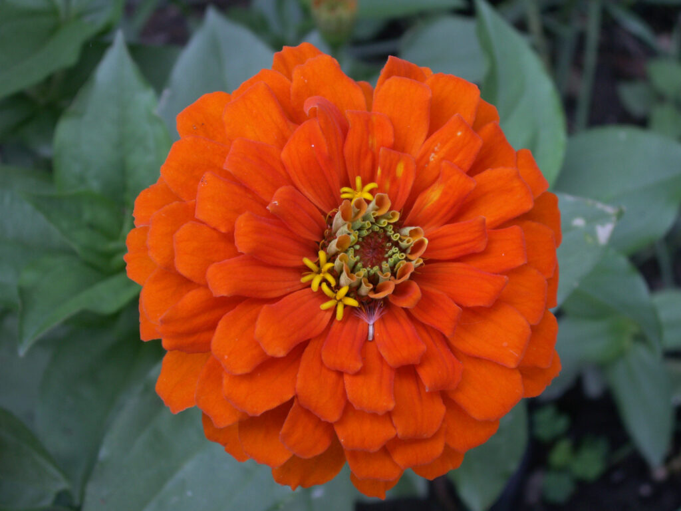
Q: i need the depth for the orange petal at pixel <251, 279>
(in centimetres)
A: 16.9
Q: Compute the depth of the flower center in camera coordinates. (in centimetres)
A: 19.2
Q: How far does the spot at <328, 27> lie from the point of view of this shot (centimetres)?
A: 27.1
Q: How far does the camera sit from the orange zinnia flower (centimetres)?
A: 18.1
Q: How far off is the spot at <655, 154> from whoever took this picture (centimetres)?
A: 27.8
Q: Where along the depth axis is the spot at <455, 197>, counting from the camera (centimetres)?
A: 17.6
